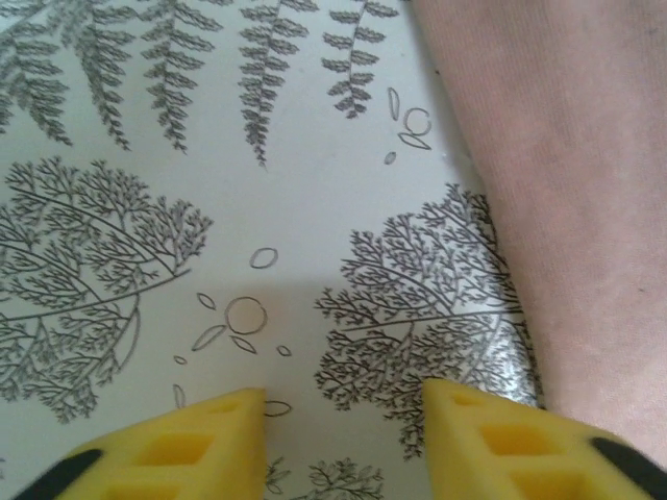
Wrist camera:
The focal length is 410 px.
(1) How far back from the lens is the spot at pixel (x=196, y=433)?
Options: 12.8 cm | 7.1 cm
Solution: 7.1 cm
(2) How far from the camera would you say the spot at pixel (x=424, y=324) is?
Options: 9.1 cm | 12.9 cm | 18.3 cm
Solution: 9.1 cm
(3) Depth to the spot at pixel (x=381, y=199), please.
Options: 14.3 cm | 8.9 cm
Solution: 8.9 cm
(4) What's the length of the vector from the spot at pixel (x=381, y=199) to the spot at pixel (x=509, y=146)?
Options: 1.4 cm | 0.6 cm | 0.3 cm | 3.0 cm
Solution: 3.0 cm
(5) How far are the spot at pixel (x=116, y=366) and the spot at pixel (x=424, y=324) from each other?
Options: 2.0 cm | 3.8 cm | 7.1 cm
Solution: 7.1 cm
